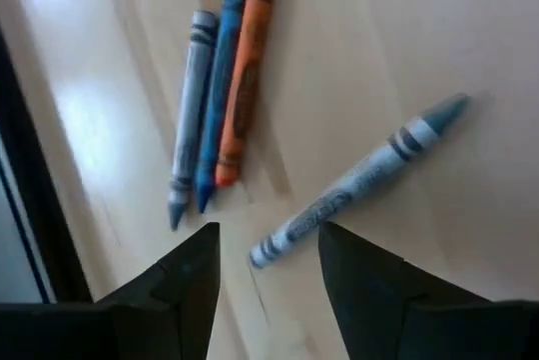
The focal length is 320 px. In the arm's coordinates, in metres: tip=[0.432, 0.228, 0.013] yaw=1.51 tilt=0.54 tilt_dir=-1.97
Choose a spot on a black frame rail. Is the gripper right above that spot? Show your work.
Black frame rail: at (31, 171)
Spot straight below the gripper: (289, 227)
Error right in the picture ~ -0.156 m
Error up in the picture ~ 0.012 m
Picture right, in the arm's axes = (cos(yaw), sin(yaw)) = (cos(1.51), sin(1.51)) = (0.061, 0.998)
Picture up, in the arm's axes = (-sin(yaw), cos(yaw)) = (-0.998, 0.061)
Move = error right * picture right + error up * picture up = -0.156 * (0.061, 0.998) + 0.012 * (-0.998, 0.061) = (-0.021, -0.155) m
Goal = tip + move = (0.432, 0.228) + (-0.021, -0.155) = (0.411, 0.073) m
Length of the move = sqrt((-0.021)**2 + (-0.155)**2) = 0.156 m
Lined up (within 0.02 m)? 0.156 >= 0.02, so no
